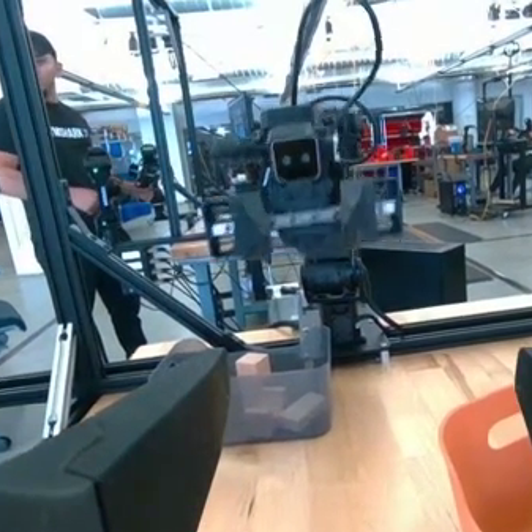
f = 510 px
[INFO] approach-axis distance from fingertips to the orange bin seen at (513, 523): 18.0 cm.
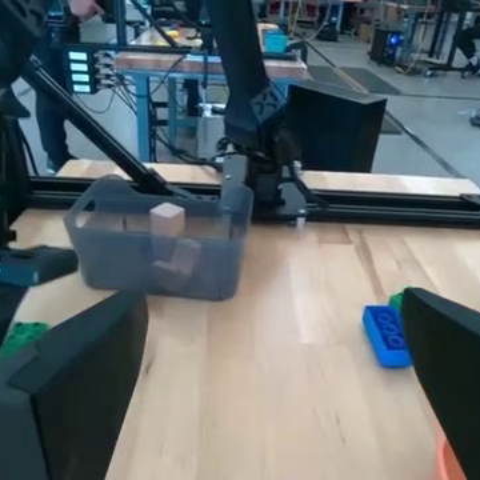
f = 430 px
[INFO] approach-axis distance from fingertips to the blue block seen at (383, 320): 27.1 cm.
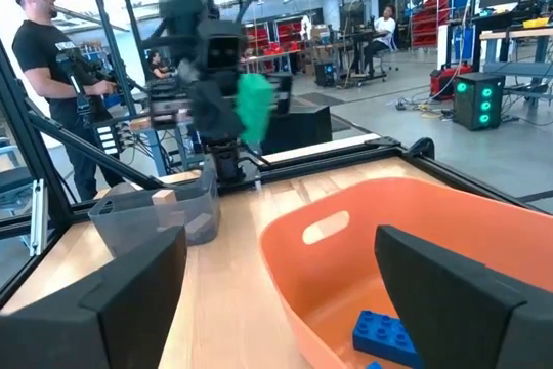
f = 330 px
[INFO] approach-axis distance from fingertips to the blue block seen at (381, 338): 12.1 cm.
